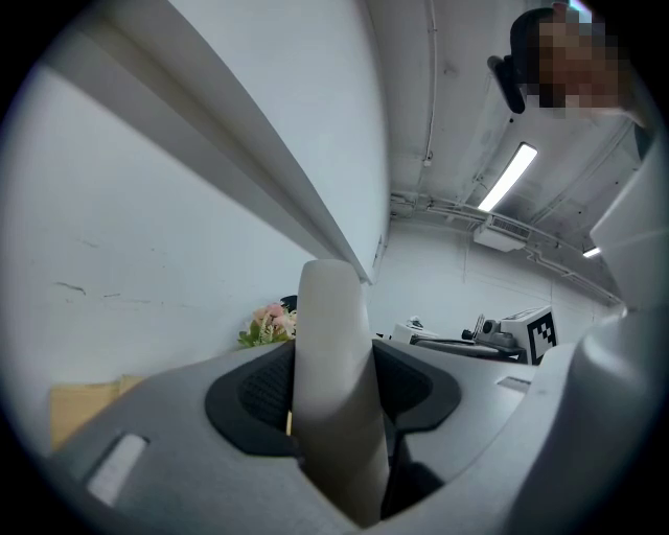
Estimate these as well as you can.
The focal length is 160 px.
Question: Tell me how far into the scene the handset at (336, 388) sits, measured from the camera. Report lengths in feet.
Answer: Roughly 0.2 ft.

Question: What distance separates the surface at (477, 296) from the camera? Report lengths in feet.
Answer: Roughly 8.6 ft.

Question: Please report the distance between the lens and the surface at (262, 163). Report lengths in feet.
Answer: Roughly 1.6 ft.

